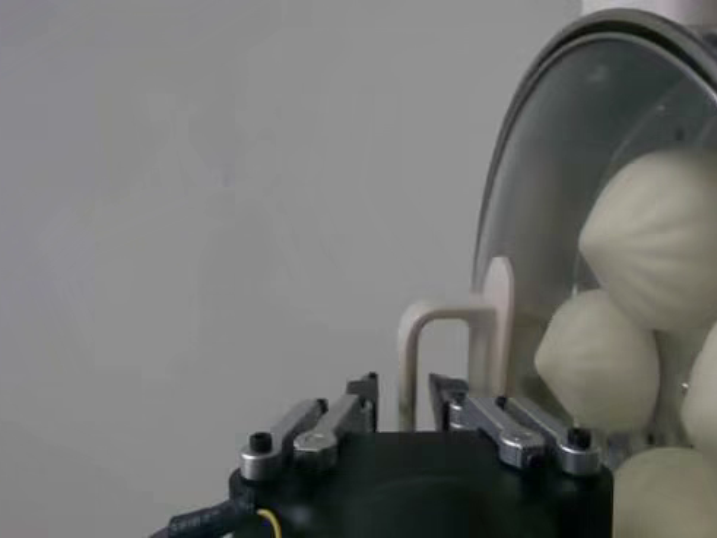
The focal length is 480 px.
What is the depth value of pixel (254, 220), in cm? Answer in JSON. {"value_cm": 53.9}
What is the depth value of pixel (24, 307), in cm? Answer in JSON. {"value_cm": 55.2}
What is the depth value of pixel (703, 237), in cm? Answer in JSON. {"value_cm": 17.3}
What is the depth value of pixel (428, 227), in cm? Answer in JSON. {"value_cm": 53.4}
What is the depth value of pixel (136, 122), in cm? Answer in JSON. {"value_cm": 53.4}
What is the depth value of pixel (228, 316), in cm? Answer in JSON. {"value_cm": 54.7}
